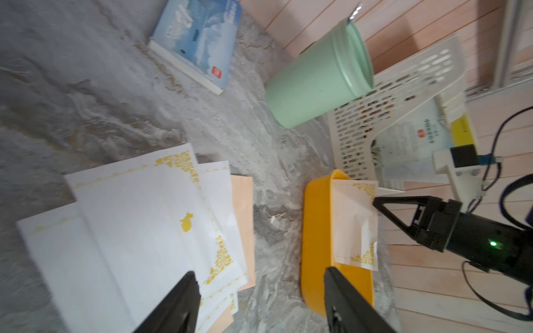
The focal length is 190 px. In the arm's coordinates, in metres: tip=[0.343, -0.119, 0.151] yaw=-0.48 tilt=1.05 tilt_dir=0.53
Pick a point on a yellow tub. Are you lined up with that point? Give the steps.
Yellow tub: pixel (317, 235)
Where the gripper would land if it went straight down: (172, 260)
Gap right in the picture: about 0.207 m
Gap up in the picture: about 0.027 m
Picture right, in the arm's axes = (cos(yaw), sin(yaw)) = (cos(-0.48), sin(-0.48)) = (0.887, -0.462)
Picture up, in the arm's axes = (-sin(yaw), cos(yaw)) = (0.462, 0.887)
Move = gap right * picture right + gap up * picture up = 0.207 * (0.887, -0.462) + 0.027 * (0.462, 0.887) = (0.196, -0.072) m
Goal = tip + move = (0.343, -0.119) + (0.196, -0.072) = (0.539, -0.191) m
Length of the move = sqrt(0.196^2 + (-0.072)^2) = 0.209 m
Lined up (within 0.02 m)? 0.209 >= 0.02, so no
